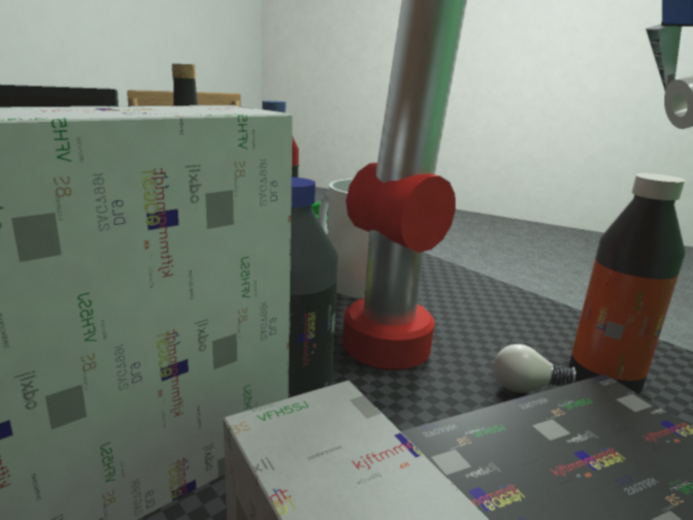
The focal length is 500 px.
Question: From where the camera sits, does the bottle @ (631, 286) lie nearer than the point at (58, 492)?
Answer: Nope

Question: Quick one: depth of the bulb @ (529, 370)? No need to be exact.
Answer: 374 mm

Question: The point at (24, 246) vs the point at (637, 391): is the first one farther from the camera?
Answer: Nope

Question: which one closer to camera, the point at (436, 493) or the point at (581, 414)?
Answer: The point at (436, 493)

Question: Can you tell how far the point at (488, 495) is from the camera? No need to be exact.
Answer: 263 mm

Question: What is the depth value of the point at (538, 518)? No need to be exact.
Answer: 252 mm

